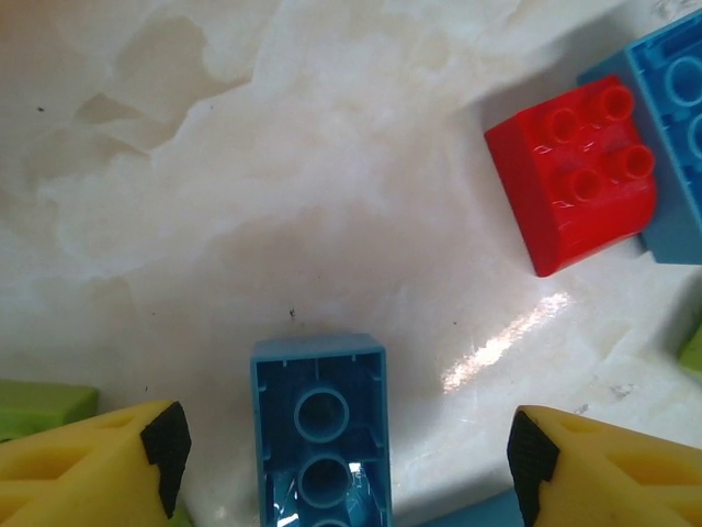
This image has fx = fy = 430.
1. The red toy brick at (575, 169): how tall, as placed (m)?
0.02
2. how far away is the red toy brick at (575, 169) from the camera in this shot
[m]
0.11
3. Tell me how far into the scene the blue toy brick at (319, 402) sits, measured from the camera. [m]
0.11
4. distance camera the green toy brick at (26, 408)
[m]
0.10
